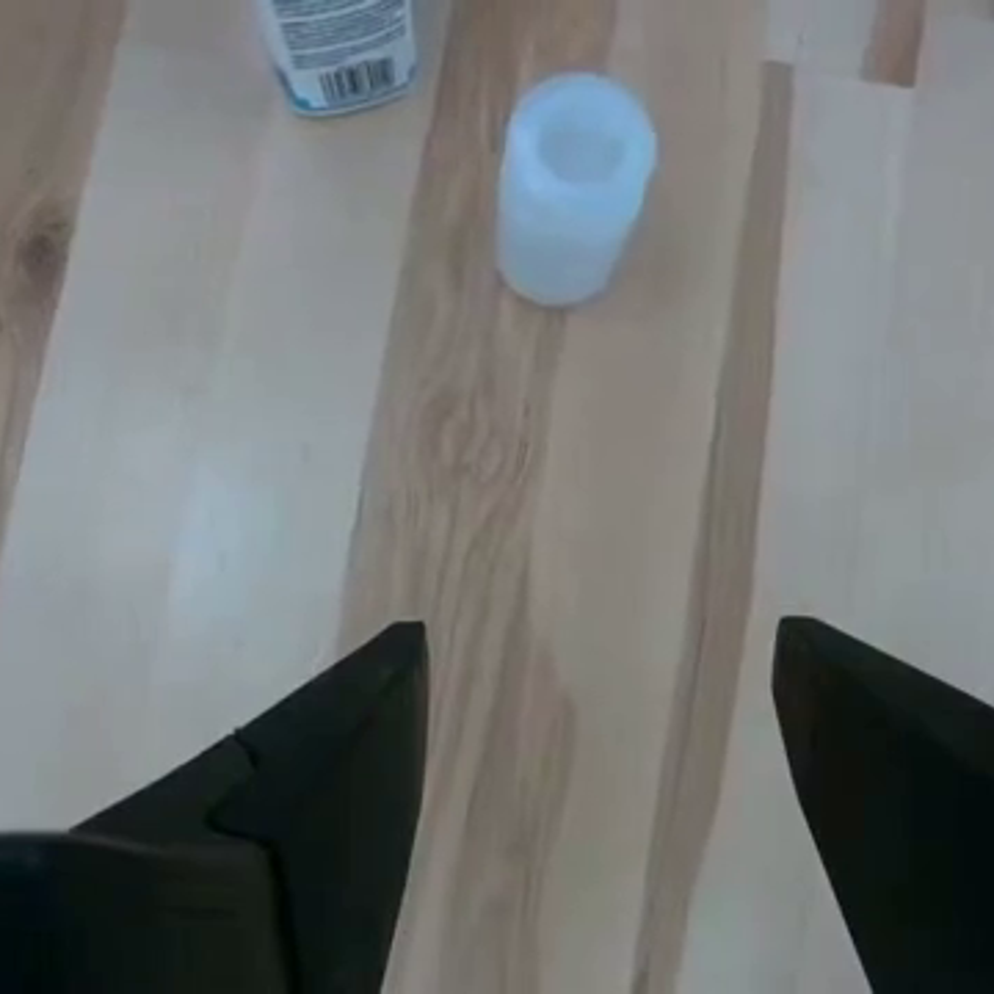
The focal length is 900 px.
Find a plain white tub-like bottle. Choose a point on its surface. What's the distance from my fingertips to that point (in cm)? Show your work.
Where the fingertips would meet: pixel (602, 663), depth ≈ 11.0 cm
Plain white tub-like bottle: pixel (581, 142), depth ≈ 18.6 cm
Ahead = object depth - fingertip depth = 18.6 - 11.0 = 7.6 cm
Right of the fingertips ≈ 0.3 cm
Down from the fingertips ≈ -9.5 cm
Distance = √(ahead² + right² + down²) = √(7.6² + 0.3² + (-9.5)²) = 12.2 cm
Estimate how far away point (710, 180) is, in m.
0.250
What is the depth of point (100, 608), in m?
0.230
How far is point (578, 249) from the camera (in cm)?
20.1
